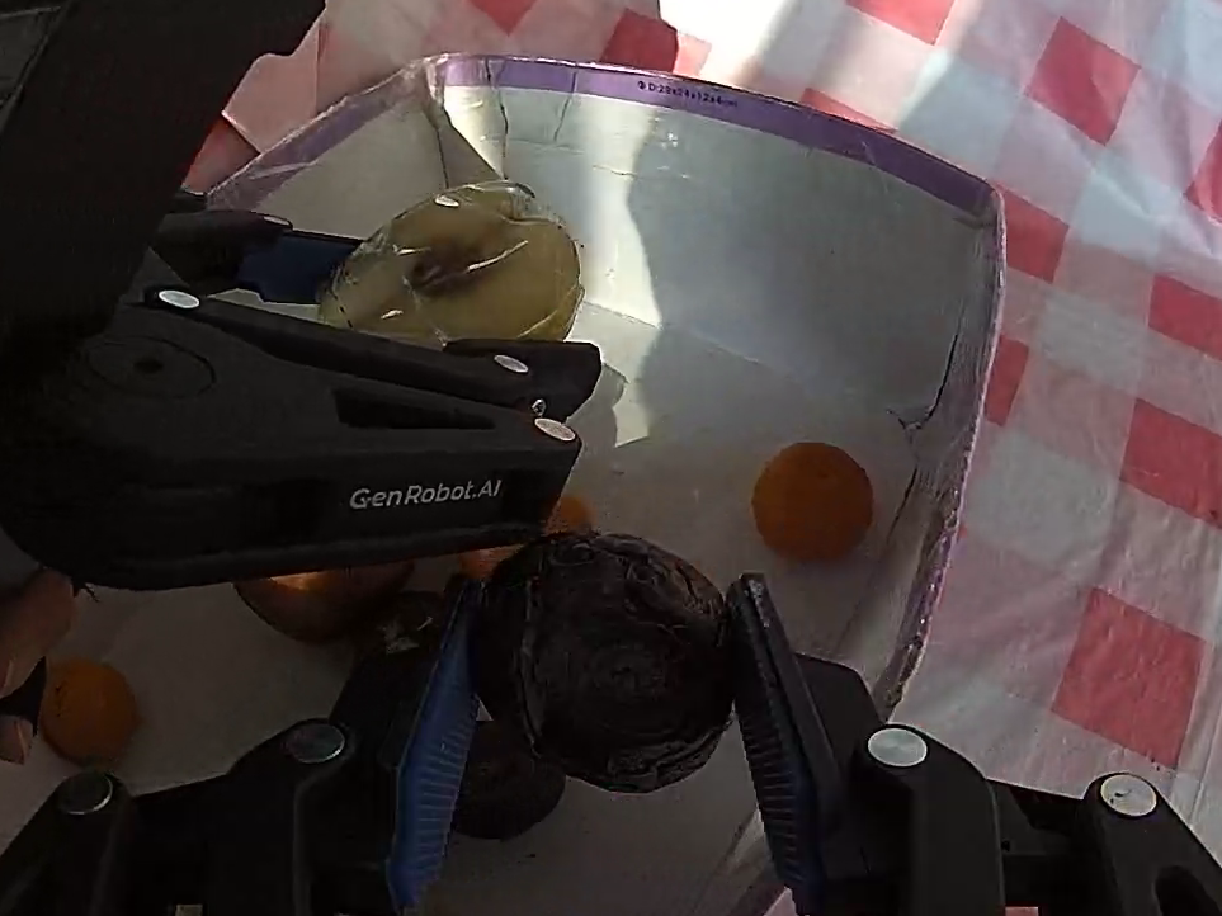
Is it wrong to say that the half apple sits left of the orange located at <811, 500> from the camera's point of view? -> no
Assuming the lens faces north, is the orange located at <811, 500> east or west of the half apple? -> east
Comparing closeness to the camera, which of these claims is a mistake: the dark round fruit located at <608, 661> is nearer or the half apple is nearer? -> the half apple is nearer
